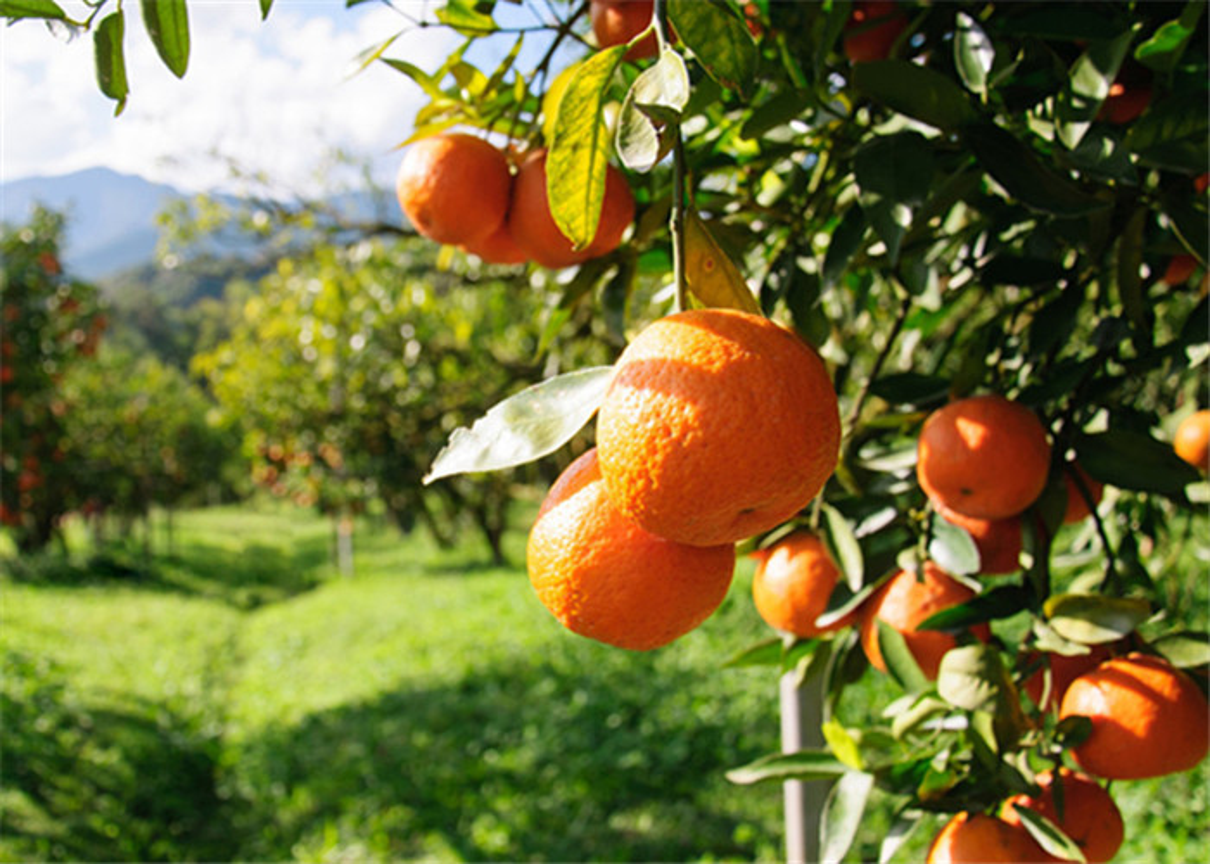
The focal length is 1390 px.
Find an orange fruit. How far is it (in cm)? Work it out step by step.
Location: (716, 427)
Edge pixels: (605, 479), (827, 374)
Size in the image = √((827 − 605)² + (479 − 374)²) = 246 px
Physical size ≈ 7.1 cm
Depth = focal length × physical size / size in the image = 1390 × 7.1 / 246 = 40.1 cm
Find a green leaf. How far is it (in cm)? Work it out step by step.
Location: (581, 149)
Edge pixels: (574, 246), (597, 52)
Size in the image = √((597 − 574)² + (246 − 52)²) = 195 px
Physical size ≈ 6.1 cm
Depth = focal length × physical size / size in the image = 1390 × 6.1 / 195 = 43.5 cm
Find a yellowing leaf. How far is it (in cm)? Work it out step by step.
Location: (713, 270)
Edge pixels: (685, 220), (752, 313)
Size in the image = √((752 − 685)² + (313 − 220)²) = 115 px
Physical size ≈ 3.7 cm
Depth = focal length × physical size / size in the image = 1390 × 3.7 / 115 = 44.7 cm
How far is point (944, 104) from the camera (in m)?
0.557
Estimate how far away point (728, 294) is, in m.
0.445
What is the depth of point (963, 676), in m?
0.560
